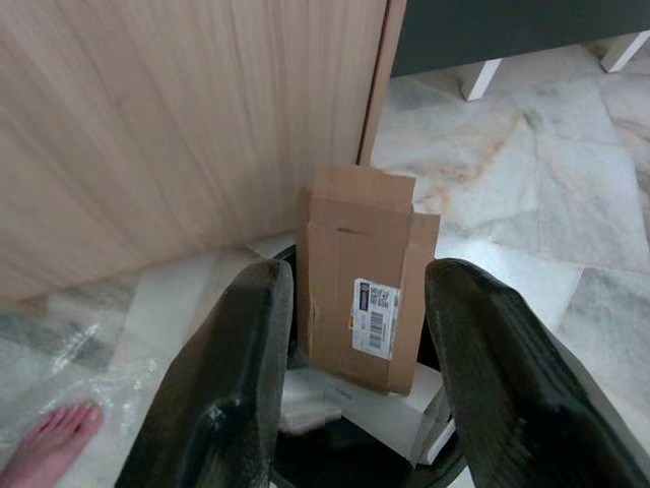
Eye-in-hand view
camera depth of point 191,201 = 54.9 centimeters
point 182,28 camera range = 32.0 centimeters
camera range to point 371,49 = 41.0 centimeters
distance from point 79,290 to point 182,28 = 56.5 centimeters
